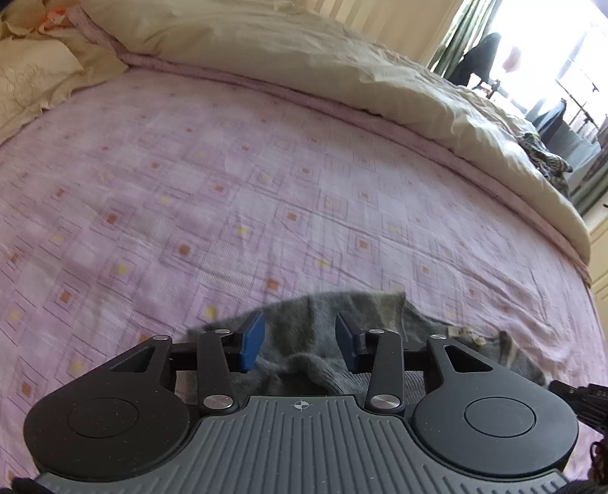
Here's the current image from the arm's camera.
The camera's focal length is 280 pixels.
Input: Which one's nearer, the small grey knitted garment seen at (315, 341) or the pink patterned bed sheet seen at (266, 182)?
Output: The small grey knitted garment
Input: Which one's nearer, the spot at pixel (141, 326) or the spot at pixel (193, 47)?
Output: The spot at pixel (141, 326)
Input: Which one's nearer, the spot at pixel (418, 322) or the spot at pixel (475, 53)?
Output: The spot at pixel (418, 322)
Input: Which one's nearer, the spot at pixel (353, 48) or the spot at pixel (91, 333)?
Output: The spot at pixel (91, 333)
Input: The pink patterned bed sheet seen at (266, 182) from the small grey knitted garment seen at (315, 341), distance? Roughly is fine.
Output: ~7 inches
